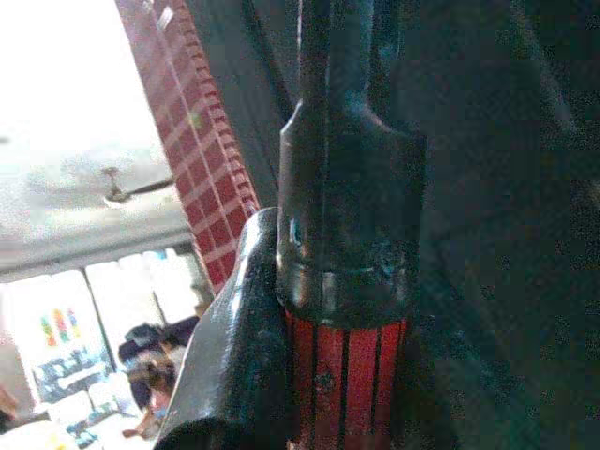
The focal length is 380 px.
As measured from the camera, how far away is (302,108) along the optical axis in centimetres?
6.0

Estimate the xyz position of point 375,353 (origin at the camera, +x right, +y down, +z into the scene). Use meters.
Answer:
(0.011, 0.021, 0.062)

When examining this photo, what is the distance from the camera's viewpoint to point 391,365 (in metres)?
0.063

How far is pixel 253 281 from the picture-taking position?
0.222 feet

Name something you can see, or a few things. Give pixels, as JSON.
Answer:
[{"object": "ceiling fan", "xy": [119, 195]}]

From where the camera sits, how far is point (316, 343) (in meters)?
0.062

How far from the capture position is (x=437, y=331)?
6.2cm

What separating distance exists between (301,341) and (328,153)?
31mm

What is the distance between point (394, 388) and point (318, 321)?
0.061ft

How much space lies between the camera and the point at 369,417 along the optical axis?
0.065 meters

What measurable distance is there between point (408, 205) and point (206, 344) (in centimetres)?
3.7

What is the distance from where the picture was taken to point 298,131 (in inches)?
2.37

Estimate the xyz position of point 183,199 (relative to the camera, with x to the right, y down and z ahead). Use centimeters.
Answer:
(-21.7, -4.5, 68.5)

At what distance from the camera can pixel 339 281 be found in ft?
0.192
